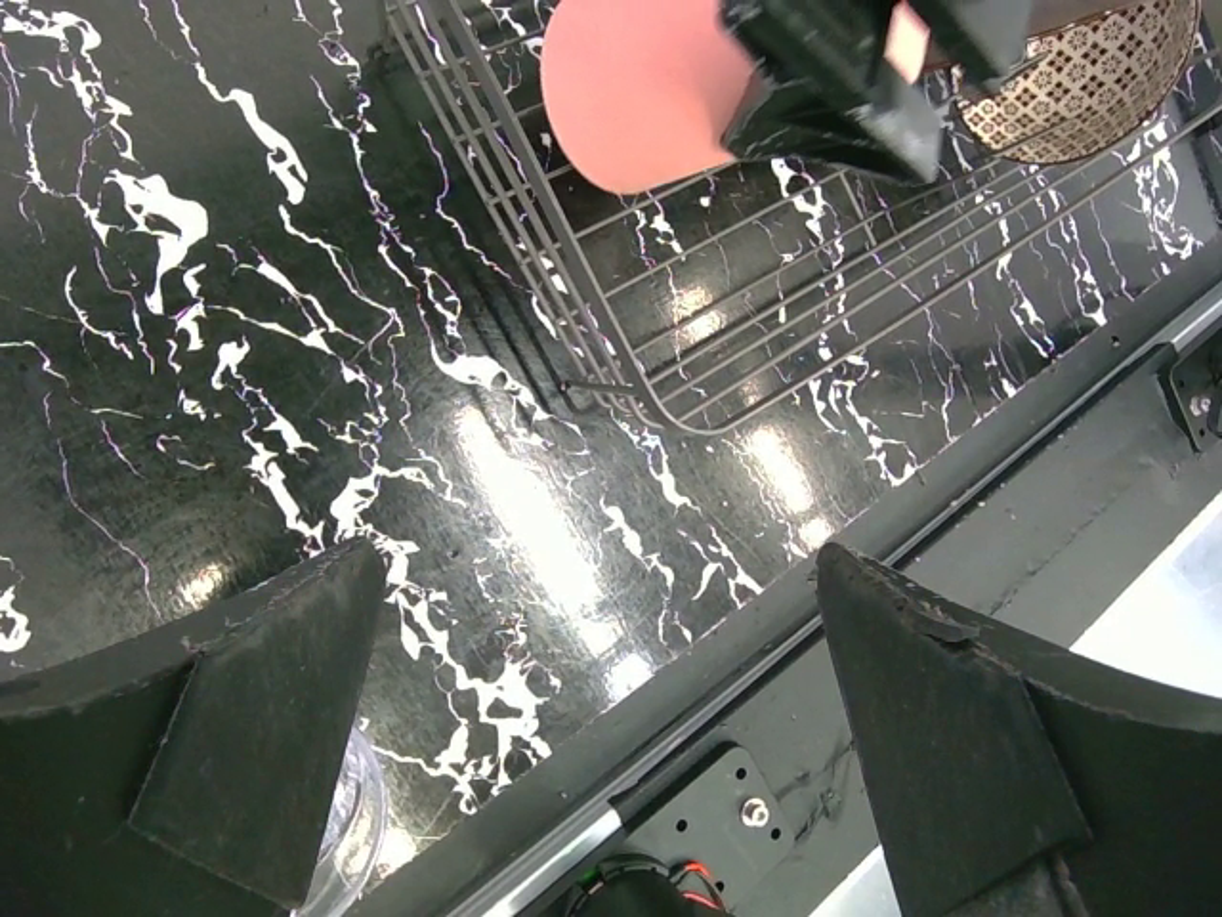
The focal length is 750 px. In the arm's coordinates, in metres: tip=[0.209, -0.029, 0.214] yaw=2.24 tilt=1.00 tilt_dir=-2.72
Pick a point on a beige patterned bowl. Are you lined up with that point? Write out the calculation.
Beige patterned bowl: pixel (1079, 86)
Going straight down, the gripper lands at: (446, 543)
Error right in the image ≈ 0.336 m
Error up in the image ≈ 0.262 m
Image right, in the arm's axes = (cos(yaw), sin(yaw)) = (cos(2.24), sin(2.24)) = (-0.620, 0.784)
Image up, in the arm's axes = (-sin(yaw), cos(yaw)) = (-0.784, -0.620)
Move = error right · image right + error up · image up = 0.336 · (-0.620, 0.784) + 0.262 · (-0.784, -0.620) = (-0.414, 0.101) m
New position = tip + move = (0.209, -0.029) + (-0.414, 0.101) = (-0.205, 0.072) m
Length of the move = √((-0.414)² + 0.101²) = 0.426 m
Lined up (within 0.02 m)? 0.426 ≥ 0.02, so no
